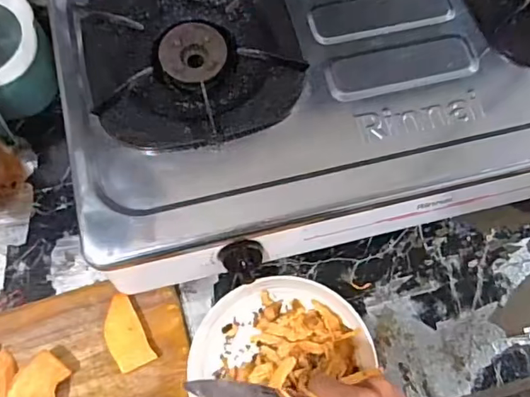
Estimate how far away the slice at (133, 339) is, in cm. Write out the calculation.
Endpoints: (113, 295), (145, 365)
Physical size ≈ 8.2 cm
Size in the image = sqrt((145 - 113)^2 + (365 - 295)^2) = 77 px
Focal length ≈ 500 px
Distance from the camera = focal length * physical size / size in the image = 500 * 8.2 / 77 = 53.2 cm
